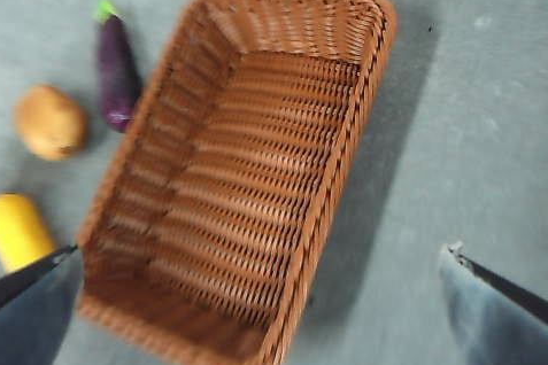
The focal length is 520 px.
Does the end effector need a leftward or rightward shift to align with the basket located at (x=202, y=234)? left
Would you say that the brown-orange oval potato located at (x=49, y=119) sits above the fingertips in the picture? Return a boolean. true
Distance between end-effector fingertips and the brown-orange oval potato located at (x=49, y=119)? 42.4 centimeters
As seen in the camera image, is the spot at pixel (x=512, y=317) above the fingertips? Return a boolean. false
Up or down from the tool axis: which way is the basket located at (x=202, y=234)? down
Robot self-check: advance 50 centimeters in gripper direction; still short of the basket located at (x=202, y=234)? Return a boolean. false
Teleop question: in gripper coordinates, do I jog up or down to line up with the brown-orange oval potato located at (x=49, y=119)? down
